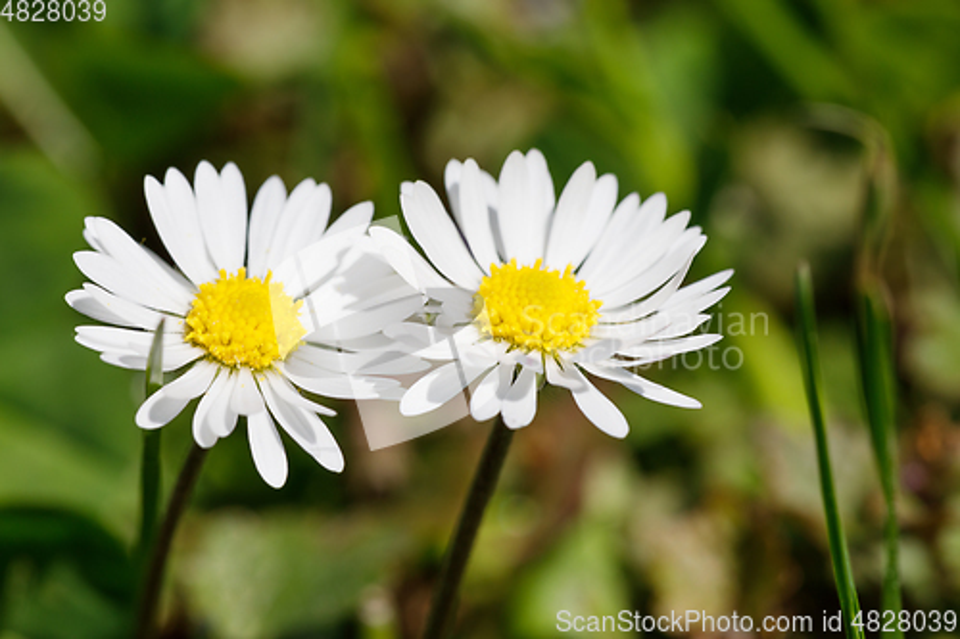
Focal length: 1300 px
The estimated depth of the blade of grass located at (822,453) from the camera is 3.4 inches.
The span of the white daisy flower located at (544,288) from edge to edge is 0.9 inches.
